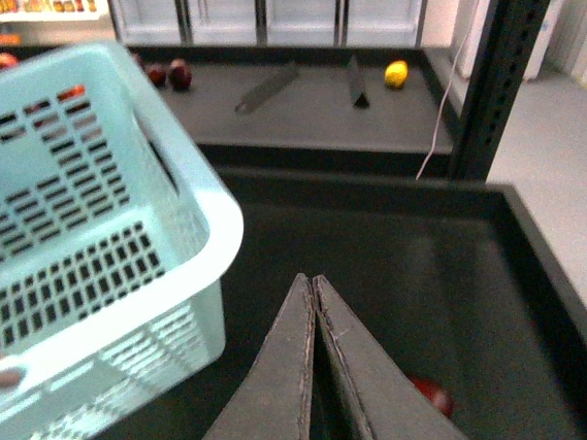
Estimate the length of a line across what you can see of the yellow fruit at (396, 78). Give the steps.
Physical size ≈ 8.4 cm
Opposite edges: (396, 61), (396, 89)
Size in pixels = 89 - 61 = 28 px
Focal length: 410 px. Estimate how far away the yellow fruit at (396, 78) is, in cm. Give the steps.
Distance from the camera = focal length × physical size / size in pixels = 410 × 8.4 / 28 = 123.0 cm
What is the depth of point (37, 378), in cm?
17.1
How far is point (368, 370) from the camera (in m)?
0.068
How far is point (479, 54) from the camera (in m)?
0.656
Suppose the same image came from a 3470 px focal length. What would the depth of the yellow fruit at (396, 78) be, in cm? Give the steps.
Distance from the camera = focal length × physical size / size in pixels = 3470 × 8.4 / 28 = 1041.0 cm
